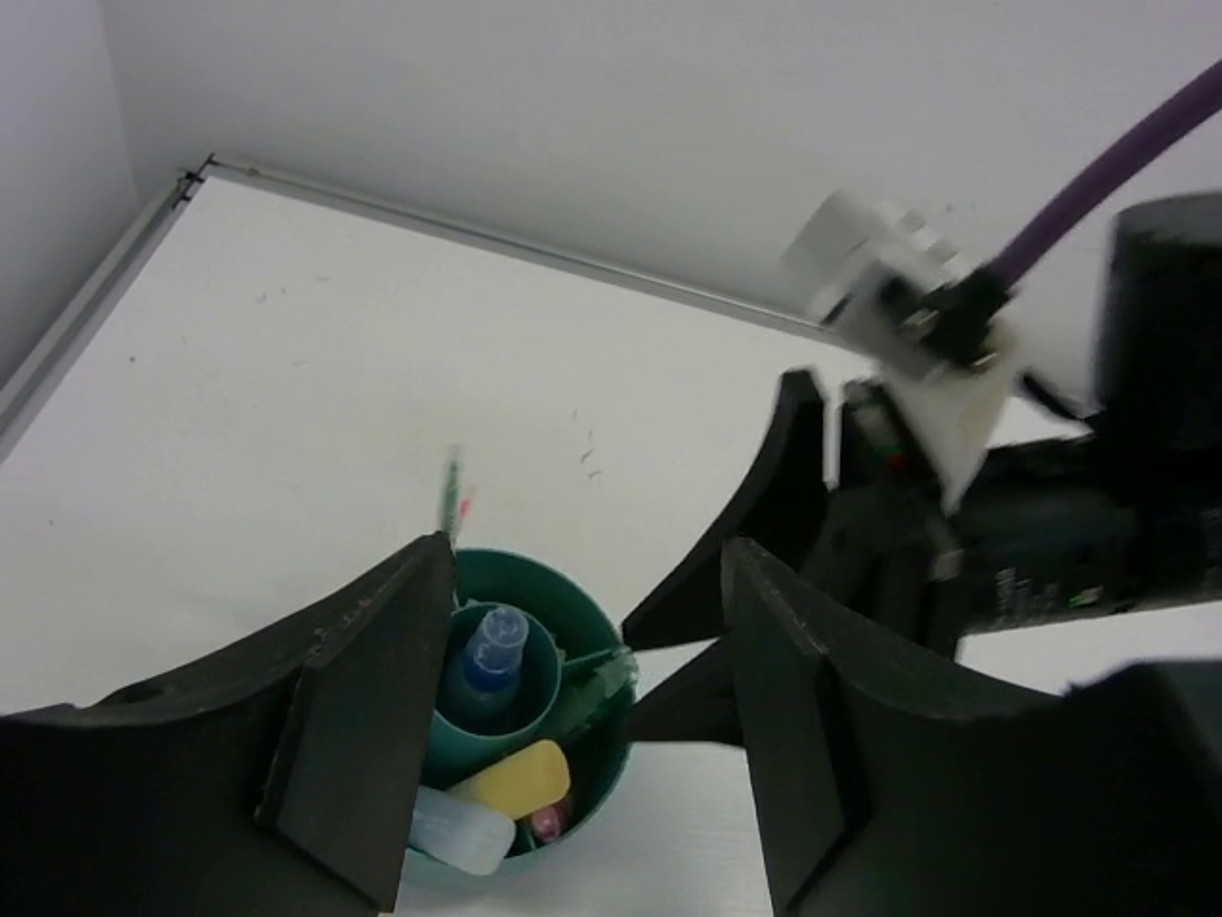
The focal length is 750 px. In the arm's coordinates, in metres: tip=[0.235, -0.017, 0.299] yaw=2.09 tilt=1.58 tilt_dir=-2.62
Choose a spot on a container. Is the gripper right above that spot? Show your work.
Container: pixel (613, 755)
Going straight down, the gripper lands at: (447, 826)
Offset right in the image ≈ 0.075 m
Offset up in the image ≈ 0.041 m
Image right, in the arm's axes = (cos(yaw), sin(yaw)) = (cos(2.09), sin(2.09)) = (-0.496, 0.868)
Image up, in the arm's axes = (-sin(yaw), cos(yaw)) = (-0.868, -0.496)
Move = offset right * image right + offset up * image up = 0.075 * (-0.496, 0.868) + 0.041 * (-0.868, -0.496) = (-0.073, 0.045) m
Target = tip + move = (0.235, -0.017) + (-0.073, 0.045) = (0.162, 0.028) m
Length of the move = sqrt((-0.073)^2 + 0.045^2) = 0.086 m
Lined up (within 0.02 m)? 0.086 >= 0.02, so no
